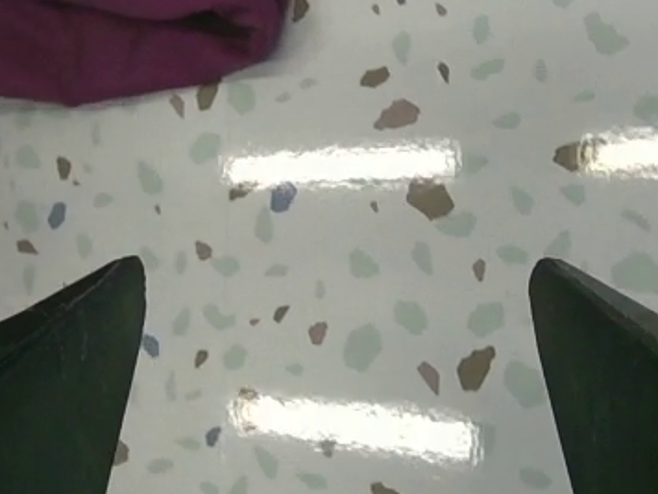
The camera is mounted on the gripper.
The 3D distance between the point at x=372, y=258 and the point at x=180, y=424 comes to 130 millimeters.
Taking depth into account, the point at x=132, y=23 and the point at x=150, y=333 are 154 millimeters apart.
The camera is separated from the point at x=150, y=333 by 367 millimeters.
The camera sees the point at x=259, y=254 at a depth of 337 millimeters.
